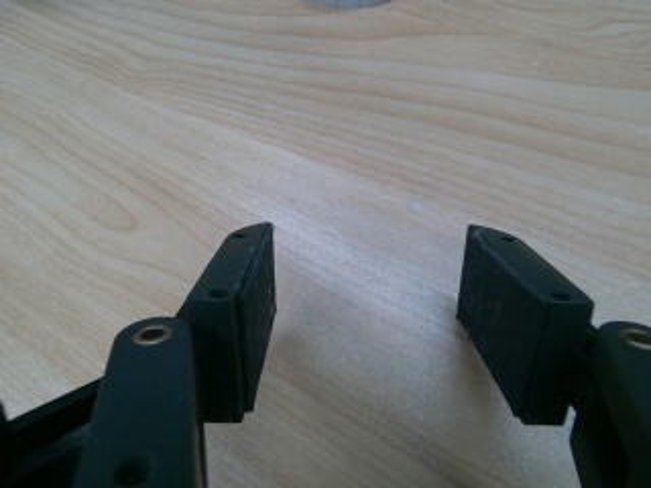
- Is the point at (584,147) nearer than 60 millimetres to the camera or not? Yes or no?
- No.
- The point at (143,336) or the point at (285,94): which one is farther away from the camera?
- The point at (285,94).
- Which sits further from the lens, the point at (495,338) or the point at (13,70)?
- The point at (13,70).
